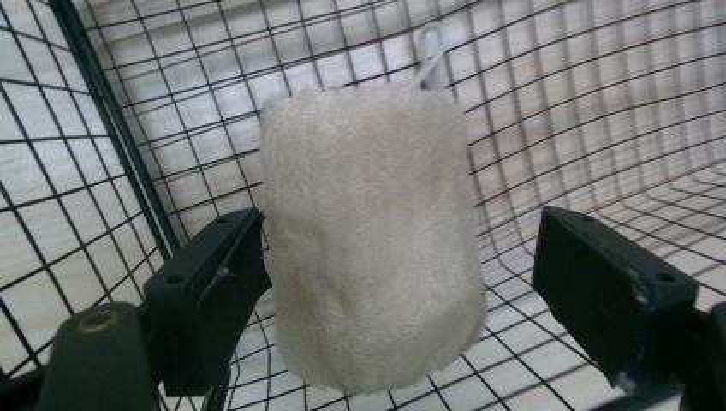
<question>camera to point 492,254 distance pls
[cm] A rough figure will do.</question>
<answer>17cm, roughly.</answer>
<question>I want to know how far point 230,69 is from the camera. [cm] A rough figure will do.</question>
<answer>I'd estimate 13cm.</answer>
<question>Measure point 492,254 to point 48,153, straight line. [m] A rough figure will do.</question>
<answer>The distance is about 0.18m.</answer>
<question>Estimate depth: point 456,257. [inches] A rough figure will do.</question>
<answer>I'd estimate 4in.</answer>
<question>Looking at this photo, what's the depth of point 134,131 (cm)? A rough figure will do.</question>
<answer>It's about 13cm away.</answer>
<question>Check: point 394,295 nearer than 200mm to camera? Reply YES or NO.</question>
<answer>YES.</answer>
